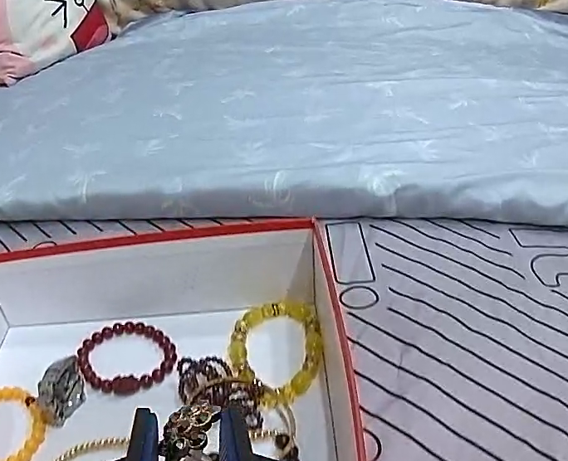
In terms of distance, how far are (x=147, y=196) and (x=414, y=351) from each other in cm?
25.7

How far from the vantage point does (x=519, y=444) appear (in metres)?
0.236

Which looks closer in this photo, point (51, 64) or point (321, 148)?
point (321, 148)

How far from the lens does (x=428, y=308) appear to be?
330 millimetres

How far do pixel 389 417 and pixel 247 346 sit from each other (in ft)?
0.325

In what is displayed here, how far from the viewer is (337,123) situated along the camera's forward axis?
517mm

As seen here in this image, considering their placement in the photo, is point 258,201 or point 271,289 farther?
point 258,201

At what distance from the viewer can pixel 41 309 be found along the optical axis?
328mm

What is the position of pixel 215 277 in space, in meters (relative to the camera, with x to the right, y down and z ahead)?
(-0.043, 0.030, 0.325)

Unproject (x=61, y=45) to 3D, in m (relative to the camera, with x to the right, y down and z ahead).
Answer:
(-0.424, -0.386, 0.918)

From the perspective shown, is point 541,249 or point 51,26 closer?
point 541,249

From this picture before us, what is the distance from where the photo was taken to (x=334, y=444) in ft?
0.811

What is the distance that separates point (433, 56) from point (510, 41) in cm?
24.8

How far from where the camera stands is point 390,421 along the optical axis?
0.844ft

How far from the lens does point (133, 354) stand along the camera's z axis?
0.307 metres

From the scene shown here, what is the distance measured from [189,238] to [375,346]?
0.431ft

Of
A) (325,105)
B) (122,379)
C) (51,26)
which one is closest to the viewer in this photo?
(122,379)

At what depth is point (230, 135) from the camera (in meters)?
0.509

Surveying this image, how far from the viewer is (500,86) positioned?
631mm

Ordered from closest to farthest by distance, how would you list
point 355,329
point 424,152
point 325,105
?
point 355,329, point 424,152, point 325,105

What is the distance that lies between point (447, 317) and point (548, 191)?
0.171 m

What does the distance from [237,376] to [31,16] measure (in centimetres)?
88.4

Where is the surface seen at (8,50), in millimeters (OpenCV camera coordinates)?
(-496, -358, 830)
